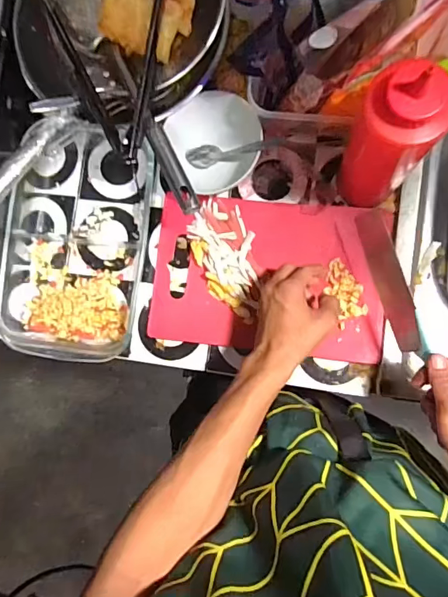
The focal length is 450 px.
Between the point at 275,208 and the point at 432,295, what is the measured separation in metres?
0.212

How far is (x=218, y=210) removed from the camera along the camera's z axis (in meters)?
0.553

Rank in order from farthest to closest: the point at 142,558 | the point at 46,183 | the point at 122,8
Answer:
the point at 46,183 > the point at 122,8 > the point at 142,558

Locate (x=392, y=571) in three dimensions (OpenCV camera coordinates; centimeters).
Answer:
(12.3, 19.9, 33.2)

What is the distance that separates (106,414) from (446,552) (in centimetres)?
121.4

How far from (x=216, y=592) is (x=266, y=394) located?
0.168m

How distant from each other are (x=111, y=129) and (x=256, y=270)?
229 mm

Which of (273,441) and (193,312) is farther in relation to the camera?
(193,312)

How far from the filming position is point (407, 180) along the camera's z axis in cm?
52.7

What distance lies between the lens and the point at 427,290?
52.6 cm

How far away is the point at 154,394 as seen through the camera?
4.740 ft

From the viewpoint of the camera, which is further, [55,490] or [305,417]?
[55,490]

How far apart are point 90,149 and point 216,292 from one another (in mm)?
256

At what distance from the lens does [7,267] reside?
1.818 ft

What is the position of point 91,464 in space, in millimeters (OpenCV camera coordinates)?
(-413, 517, 1391)

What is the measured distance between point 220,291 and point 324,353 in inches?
5.71

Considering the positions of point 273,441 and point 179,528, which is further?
point 273,441

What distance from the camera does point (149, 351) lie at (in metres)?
0.565

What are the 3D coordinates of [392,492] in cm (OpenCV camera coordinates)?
(13.9, 16.0, 37.3)

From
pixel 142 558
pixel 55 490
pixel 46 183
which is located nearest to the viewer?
pixel 142 558

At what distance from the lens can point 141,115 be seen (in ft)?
1.552

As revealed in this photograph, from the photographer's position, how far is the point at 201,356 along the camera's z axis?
559 mm

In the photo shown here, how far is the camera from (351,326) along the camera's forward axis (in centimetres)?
53.0
